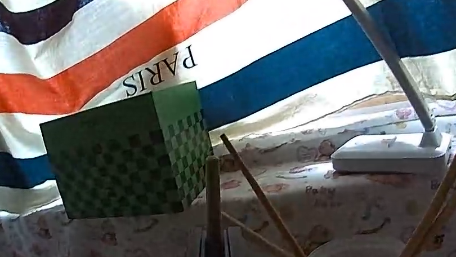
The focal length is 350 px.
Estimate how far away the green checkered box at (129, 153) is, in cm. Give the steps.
Real size ≈ 13.0 cm
Edge pixels: (117, 101), (145, 215)
Size in the image = √((145 − 117)² + (215 − 101)²) = 117 px
Distance from the camera = focal length × real size / size in the image = 350 × 13.0 / 117 = 38.9 cm
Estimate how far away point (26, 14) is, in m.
0.478
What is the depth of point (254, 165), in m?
0.467
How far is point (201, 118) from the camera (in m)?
0.463
